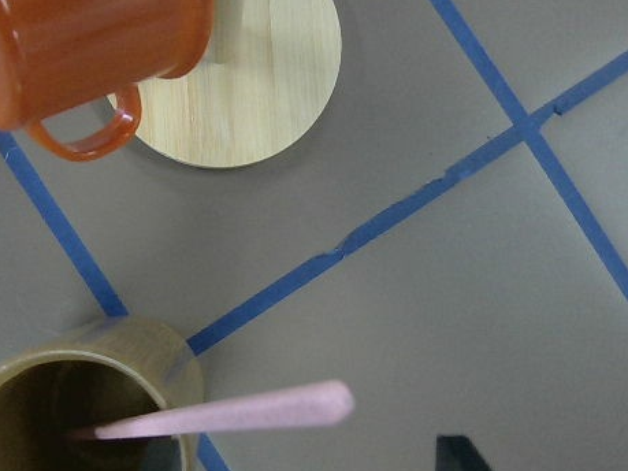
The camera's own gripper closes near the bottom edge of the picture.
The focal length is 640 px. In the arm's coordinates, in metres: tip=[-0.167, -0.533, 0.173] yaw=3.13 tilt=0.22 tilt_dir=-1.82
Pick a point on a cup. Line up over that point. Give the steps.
Cup: pixel (45, 11)
Spot straight below the gripper: (268, 381)
Offset right in the image ≈ -0.066 m
Offset up in the image ≈ 0.120 m
Image right, in the arm's axes = (cos(yaw), sin(yaw)) = (cos(3.13), sin(3.13)) = (-1.000, 0.012)
Image up, in the arm's axes = (-sin(yaw), cos(yaw)) = (-0.012, -1.000)
Move = offset right * image right + offset up * image up = -0.066 * (-1.000, 0.012) + 0.120 * (-0.012, -1.000) = (0.065, -0.121) m
Target = tip + move = (-0.167, -0.533) + (0.065, -0.121) = (-0.102, -0.654) m
Length of the move = sqrt(0.065^2 + (-0.121)^2) = 0.137 m
Already lined up (within 0.02 m)? 0.137 >= 0.02, so no
